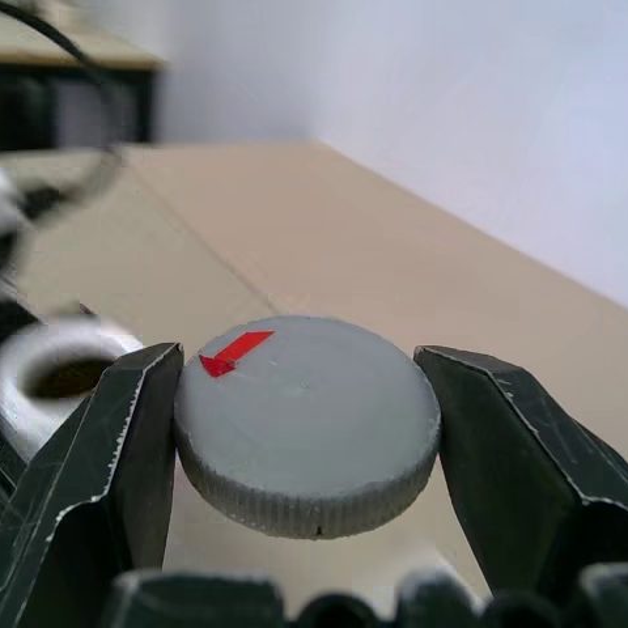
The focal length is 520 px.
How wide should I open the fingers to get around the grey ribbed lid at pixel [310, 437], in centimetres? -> 4.4 cm
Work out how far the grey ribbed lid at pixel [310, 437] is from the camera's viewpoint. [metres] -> 0.083 m
